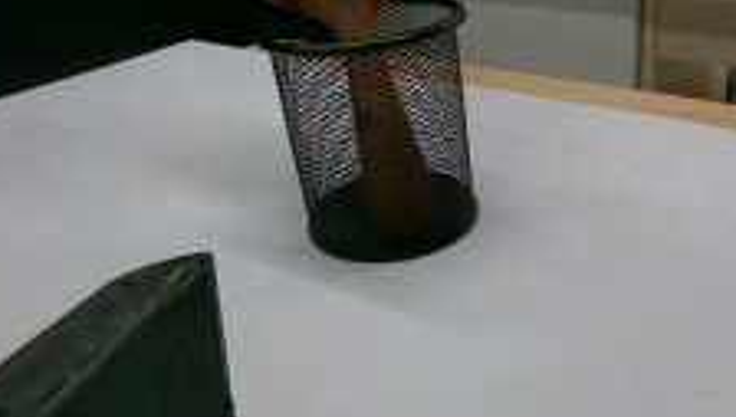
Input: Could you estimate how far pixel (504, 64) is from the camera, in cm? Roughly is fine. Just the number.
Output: 171
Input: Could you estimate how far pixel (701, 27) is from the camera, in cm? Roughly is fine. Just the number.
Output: 139
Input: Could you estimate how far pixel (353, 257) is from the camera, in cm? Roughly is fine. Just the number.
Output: 33
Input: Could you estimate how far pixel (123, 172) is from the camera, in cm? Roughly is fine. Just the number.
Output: 46
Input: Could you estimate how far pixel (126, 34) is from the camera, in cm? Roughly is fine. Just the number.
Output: 118
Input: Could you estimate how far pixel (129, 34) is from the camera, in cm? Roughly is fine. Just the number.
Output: 119
